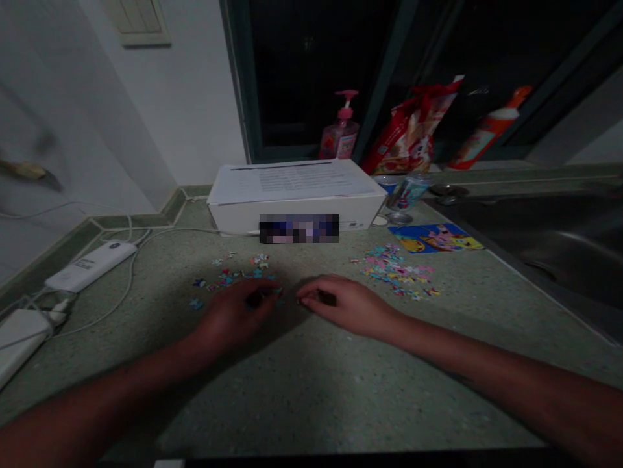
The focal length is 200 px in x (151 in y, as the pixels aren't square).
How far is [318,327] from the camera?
1.009 feet

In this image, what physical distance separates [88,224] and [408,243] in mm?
741

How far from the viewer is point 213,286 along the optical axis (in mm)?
332

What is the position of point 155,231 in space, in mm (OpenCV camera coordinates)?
(-389, -9, 434)

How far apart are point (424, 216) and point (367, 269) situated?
27.0cm

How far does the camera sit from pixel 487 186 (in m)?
0.708

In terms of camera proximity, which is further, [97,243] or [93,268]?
[97,243]

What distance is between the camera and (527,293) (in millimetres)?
408

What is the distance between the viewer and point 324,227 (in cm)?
44.2

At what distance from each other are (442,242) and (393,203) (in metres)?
0.167

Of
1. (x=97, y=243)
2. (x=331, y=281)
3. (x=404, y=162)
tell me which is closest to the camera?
(x=331, y=281)

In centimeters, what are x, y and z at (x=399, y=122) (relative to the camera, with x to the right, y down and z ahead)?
(21.4, -36.8, 56.2)

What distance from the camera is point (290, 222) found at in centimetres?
42.3

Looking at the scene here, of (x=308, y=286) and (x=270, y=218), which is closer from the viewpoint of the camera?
(x=308, y=286)

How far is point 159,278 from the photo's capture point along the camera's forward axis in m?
0.333

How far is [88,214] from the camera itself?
371mm

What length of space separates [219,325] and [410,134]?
26.68 inches

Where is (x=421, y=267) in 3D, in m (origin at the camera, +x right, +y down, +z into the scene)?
(0.197, 0.081, 0.426)

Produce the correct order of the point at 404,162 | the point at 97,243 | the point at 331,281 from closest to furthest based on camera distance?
the point at 331,281, the point at 97,243, the point at 404,162

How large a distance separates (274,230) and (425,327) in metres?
0.294

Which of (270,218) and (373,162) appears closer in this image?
(270,218)

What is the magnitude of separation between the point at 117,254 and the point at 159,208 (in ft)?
0.547

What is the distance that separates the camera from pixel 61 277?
0.273m
